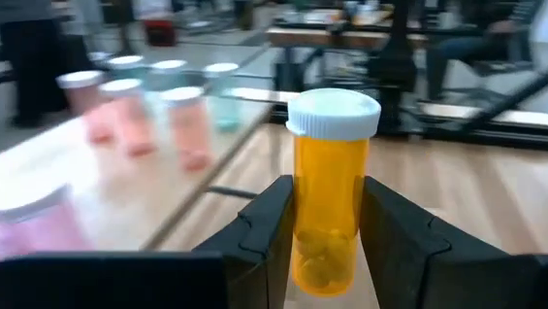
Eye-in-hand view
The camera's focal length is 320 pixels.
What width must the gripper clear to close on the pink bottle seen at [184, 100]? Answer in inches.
1 inch

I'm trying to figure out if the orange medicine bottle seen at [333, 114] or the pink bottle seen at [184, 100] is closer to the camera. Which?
The orange medicine bottle

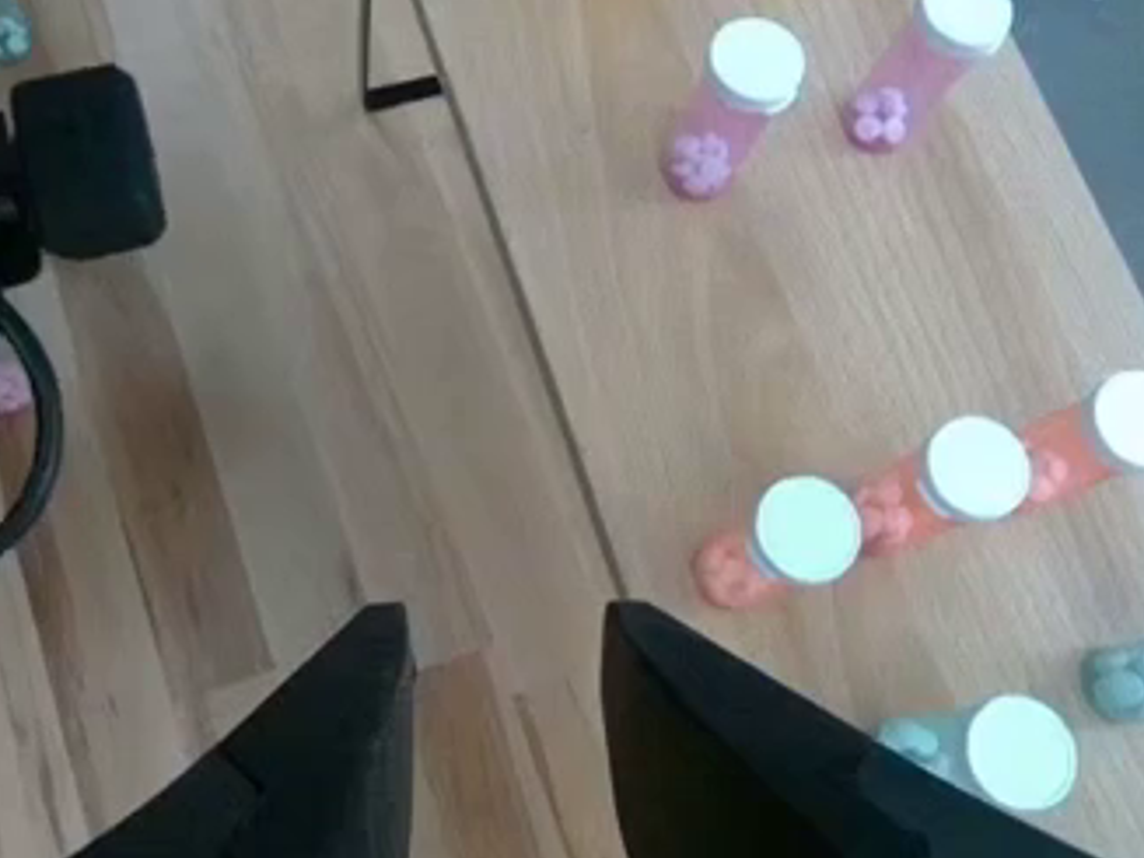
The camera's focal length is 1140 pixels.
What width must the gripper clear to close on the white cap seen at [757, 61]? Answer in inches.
1 inch

